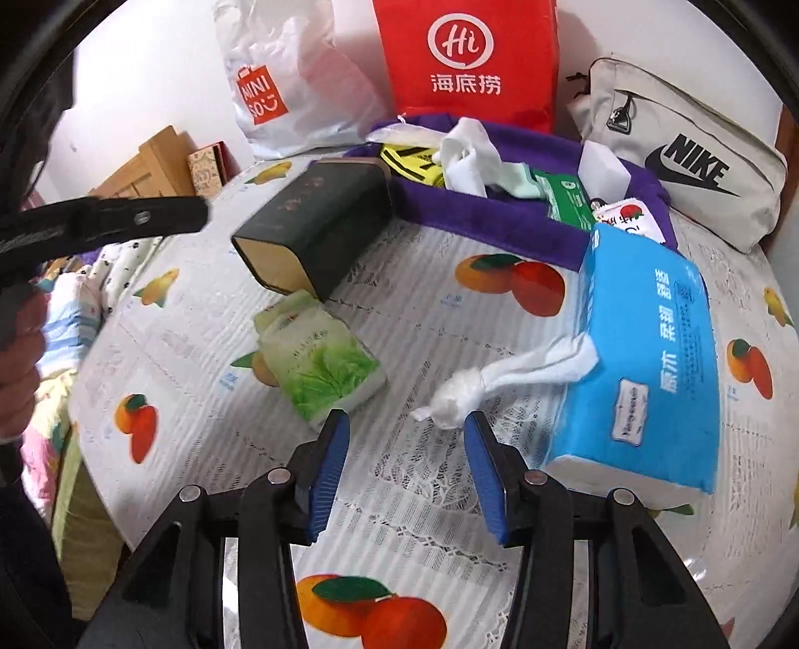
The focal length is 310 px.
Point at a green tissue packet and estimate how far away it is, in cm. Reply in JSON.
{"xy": [323, 368], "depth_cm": 16.9}
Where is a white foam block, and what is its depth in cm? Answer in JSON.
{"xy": [603, 174], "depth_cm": 22.1}
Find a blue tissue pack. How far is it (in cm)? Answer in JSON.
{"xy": [639, 424], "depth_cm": 9.3}
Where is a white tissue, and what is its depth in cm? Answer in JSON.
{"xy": [567, 359], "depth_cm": 11.6}
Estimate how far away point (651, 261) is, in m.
0.135
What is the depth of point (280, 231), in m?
0.184
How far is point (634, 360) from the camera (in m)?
0.108
